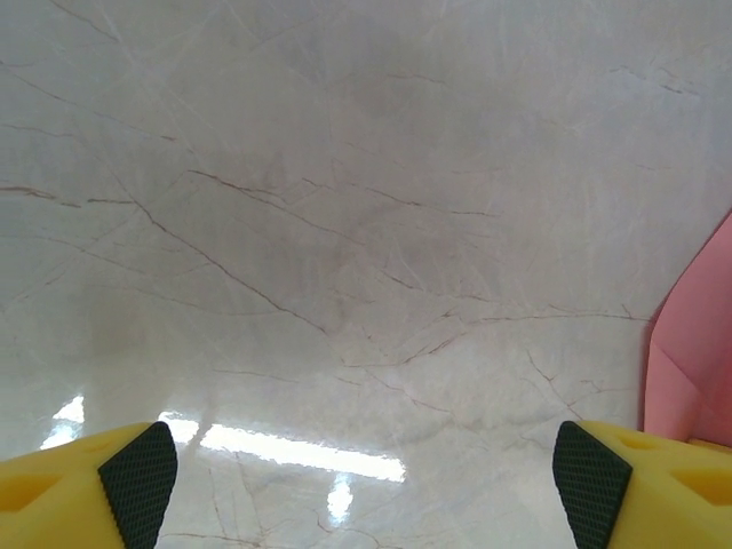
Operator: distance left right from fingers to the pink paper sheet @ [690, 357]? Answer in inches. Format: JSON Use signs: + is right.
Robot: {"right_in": 5.2}
